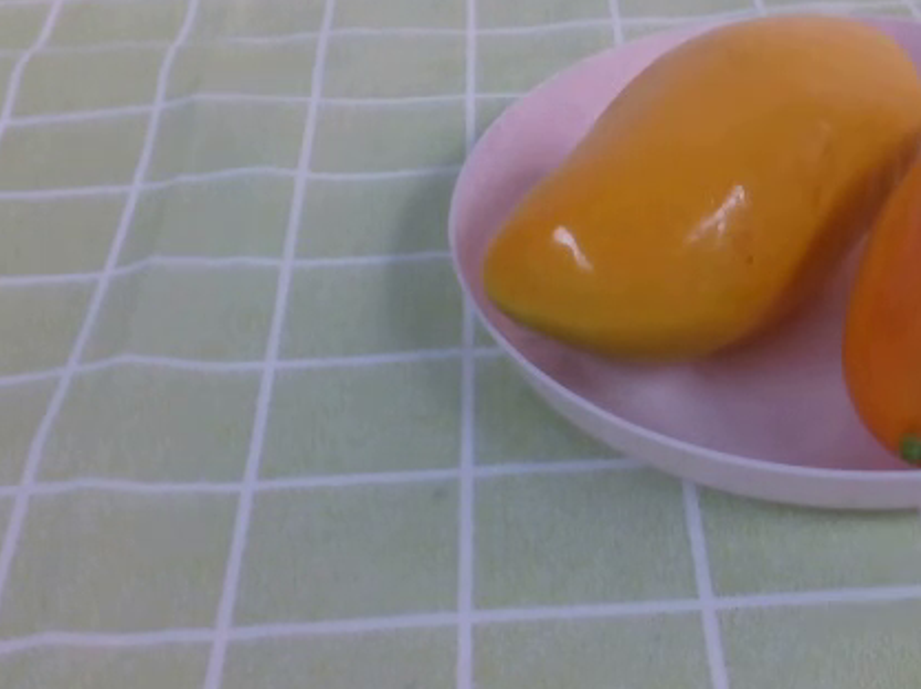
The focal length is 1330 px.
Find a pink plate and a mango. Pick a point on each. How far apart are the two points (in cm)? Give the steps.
Pink plate: pixel (758, 422), depth: about 28.9 cm
Mango: pixel (738, 168), depth: about 27.7 cm
Offset in the image plane: about 5.4 cm
Depth offset = 28.9 - 27.7 = 1.2 cm
Total distance = sqrt(offset in the image plane^2 + depth offset^2) = sqrt(5.4^2 + 1.2^2) = 5.5 cm
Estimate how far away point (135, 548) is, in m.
0.275
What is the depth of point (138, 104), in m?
0.404
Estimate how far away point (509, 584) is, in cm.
26.3
